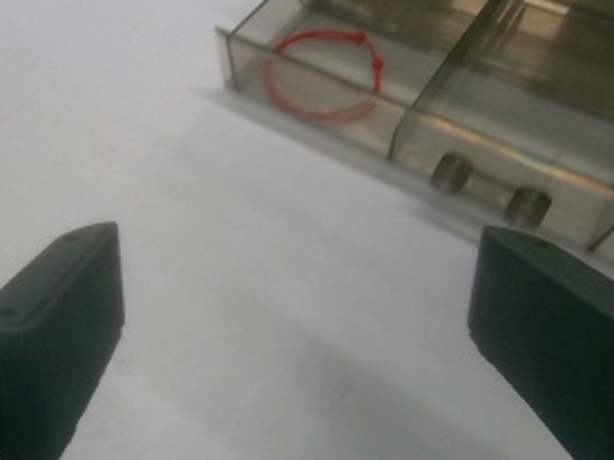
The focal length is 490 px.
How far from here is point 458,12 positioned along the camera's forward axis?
0.753 feet

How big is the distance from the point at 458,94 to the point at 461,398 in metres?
0.124

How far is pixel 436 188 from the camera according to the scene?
0.602 feet

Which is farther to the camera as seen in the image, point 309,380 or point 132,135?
point 132,135

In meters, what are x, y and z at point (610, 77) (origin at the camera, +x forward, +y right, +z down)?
(0.210, 0.123, -0.063)

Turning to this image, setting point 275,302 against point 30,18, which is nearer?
point 275,302

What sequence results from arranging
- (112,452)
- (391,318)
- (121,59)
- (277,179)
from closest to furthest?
(112,452) < (391,318) < (277,179) < (121,59)

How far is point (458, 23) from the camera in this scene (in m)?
0.228

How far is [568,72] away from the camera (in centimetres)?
21.3

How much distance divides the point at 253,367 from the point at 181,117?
0.362ft

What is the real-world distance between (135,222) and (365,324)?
90 millimetres

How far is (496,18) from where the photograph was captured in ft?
0.736

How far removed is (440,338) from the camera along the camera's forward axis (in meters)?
0.158

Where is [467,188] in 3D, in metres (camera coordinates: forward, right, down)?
(0.176, 0.055, -0.015)

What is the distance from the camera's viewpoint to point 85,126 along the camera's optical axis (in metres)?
0.198

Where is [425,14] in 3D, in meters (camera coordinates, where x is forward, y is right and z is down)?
(0.230, 0.054, -0.101)

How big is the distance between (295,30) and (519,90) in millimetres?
103

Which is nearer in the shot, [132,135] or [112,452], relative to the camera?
[112,452]

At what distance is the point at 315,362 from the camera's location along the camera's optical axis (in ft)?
0.500

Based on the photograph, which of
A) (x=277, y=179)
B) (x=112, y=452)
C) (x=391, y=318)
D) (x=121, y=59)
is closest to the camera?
(x=112, y=452)

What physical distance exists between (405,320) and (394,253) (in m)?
0.024

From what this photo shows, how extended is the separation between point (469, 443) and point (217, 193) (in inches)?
4.54

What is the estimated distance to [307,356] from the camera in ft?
0.502
